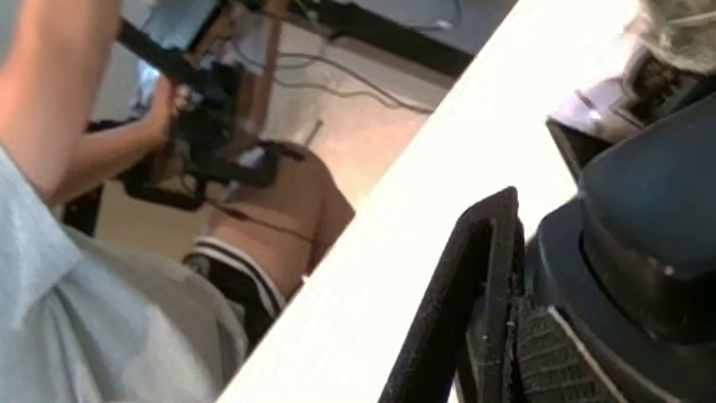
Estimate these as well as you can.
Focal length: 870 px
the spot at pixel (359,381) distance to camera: 64 centimeters
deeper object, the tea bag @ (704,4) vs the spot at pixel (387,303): the spot at pixel (387,303)
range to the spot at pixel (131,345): 110 centimeters
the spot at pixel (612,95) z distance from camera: 34 centimeters
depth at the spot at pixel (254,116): 117 centimeters
